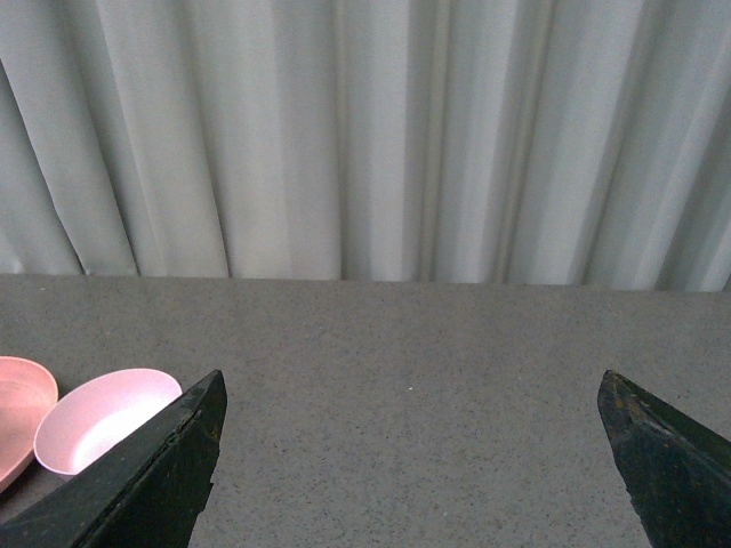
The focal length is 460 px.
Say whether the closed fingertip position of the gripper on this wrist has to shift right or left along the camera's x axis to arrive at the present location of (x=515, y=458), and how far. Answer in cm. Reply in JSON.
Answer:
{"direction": "right", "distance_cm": 13.3}

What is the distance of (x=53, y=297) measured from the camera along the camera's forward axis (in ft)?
2.197

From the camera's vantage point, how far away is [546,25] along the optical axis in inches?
21.98

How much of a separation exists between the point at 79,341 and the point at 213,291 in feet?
0.601

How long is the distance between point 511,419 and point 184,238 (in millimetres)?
509

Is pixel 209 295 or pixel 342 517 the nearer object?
pixel 342 517

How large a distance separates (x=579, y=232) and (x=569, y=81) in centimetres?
21.2

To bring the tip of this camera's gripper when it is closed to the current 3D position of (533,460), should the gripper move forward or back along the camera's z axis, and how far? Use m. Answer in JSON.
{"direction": "forward", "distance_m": 0.322}

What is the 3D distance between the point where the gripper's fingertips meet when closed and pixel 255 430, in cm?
39.4

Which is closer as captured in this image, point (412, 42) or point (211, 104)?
point (412, 42)

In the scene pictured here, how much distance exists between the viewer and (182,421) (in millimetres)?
80

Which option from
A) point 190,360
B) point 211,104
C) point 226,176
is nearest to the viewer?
point 190,360

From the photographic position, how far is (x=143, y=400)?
45.9 cm

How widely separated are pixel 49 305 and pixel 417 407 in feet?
1.799

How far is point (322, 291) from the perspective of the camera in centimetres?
68.3

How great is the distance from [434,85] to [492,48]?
84 mm

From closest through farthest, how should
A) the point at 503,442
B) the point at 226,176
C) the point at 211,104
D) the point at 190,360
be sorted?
1. the point at 503,442
2. the point at 190,360
3. the point at 211,104
4. the point at 226,176

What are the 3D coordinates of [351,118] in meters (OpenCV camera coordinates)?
(-0.020, -0.217, 0.609)

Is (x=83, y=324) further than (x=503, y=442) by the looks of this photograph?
Yes

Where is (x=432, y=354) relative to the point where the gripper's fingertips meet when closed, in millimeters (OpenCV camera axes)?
(73, 69, 455)

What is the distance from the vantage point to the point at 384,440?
44.2 centimetres

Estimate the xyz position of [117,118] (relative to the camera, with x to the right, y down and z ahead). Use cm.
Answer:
(-32.7, -21.2, 59.2)

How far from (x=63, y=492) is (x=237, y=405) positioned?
17.33 inches

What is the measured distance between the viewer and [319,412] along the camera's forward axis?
1.552ft

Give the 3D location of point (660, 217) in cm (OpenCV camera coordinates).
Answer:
(42.2, -8.9, 64.5)

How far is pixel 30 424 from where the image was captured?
1.500 ft

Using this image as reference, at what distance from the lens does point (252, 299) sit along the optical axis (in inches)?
26.11
